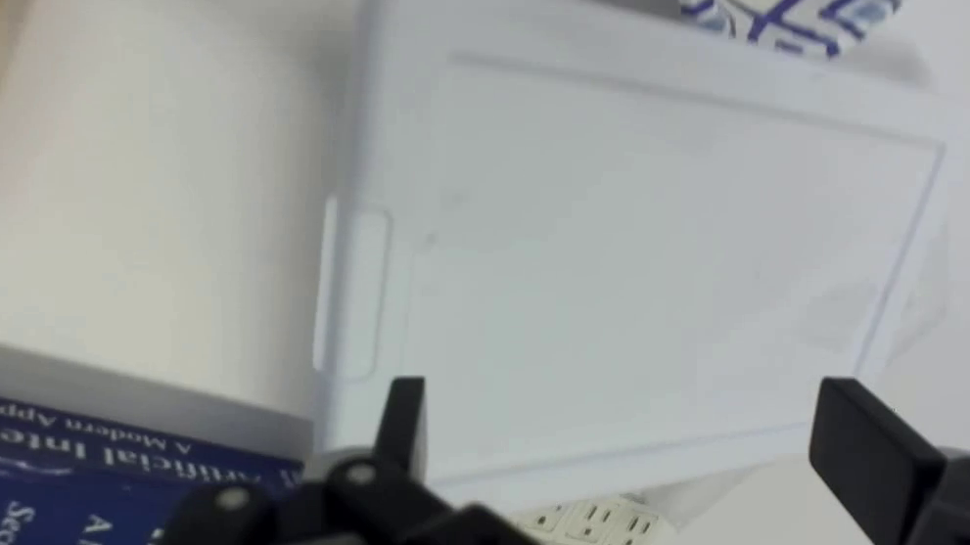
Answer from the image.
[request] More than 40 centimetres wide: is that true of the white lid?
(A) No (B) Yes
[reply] (A) No
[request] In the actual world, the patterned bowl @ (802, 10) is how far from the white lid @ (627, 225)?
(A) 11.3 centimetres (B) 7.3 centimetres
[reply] (A) 11.3 centimetres
